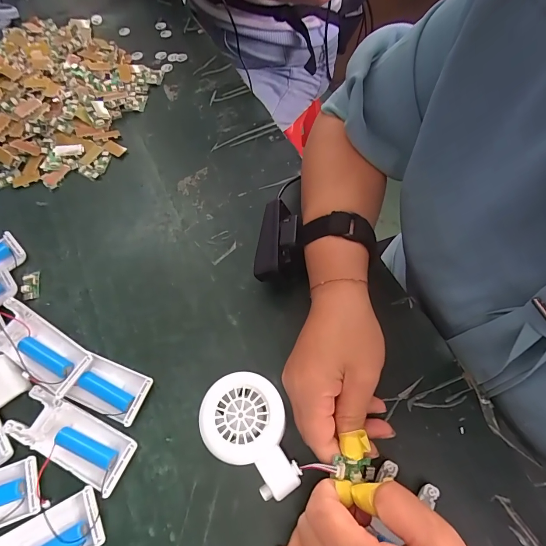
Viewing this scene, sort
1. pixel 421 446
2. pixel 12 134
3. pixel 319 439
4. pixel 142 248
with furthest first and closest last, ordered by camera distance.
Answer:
pixel 12 134 > pixel 142 248 > pixel 421 446 > pixel 319 439

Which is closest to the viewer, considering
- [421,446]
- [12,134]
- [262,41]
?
[421,446]

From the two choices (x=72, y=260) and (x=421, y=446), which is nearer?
(x=421, y=446)

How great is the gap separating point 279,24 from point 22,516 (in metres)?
0.783

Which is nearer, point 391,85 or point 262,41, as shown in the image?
point 391,85

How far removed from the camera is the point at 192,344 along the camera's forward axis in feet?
0.996

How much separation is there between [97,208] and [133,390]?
21.3 centimetres

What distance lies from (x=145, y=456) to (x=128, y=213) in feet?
0.805

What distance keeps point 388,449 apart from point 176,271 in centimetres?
24.5

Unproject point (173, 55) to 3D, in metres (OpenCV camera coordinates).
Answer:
(-0.144, -0.314, 0.489)

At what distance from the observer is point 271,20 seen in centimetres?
63.8

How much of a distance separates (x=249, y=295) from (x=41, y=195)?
0.902 feet

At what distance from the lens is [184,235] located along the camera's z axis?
1.177 feet

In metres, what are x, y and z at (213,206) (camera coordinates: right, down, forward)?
(-0.065, -0.073, 0.372)

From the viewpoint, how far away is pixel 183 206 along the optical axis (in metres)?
0.375

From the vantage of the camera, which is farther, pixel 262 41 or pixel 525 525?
pixel 262 41

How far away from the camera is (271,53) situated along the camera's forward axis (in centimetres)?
67.2

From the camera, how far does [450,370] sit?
283 millimetres

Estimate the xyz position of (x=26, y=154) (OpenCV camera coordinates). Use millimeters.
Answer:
(-297, -142, 408)

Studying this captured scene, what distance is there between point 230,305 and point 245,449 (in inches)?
5.16

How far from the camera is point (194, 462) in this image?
0.873 ft

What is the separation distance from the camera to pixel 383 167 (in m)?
0.312

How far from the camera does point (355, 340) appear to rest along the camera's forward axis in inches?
9.25
